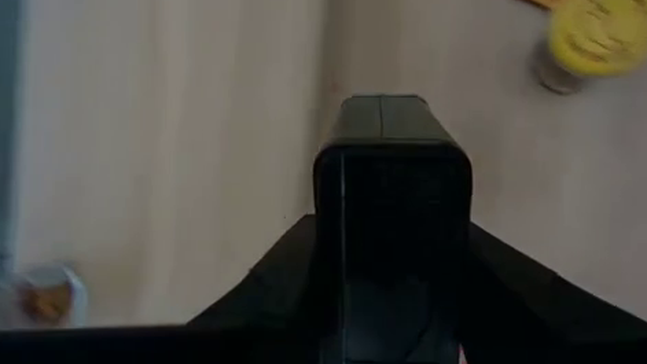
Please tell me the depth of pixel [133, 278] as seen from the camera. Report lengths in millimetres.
268 millimetres.
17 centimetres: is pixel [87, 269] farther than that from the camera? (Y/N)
Y.
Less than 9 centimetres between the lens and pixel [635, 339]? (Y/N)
Y.
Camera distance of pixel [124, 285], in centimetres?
27.0 centimetres.
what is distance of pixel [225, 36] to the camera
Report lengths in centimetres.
23.4 centimetres.
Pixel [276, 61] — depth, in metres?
0.225 metres.
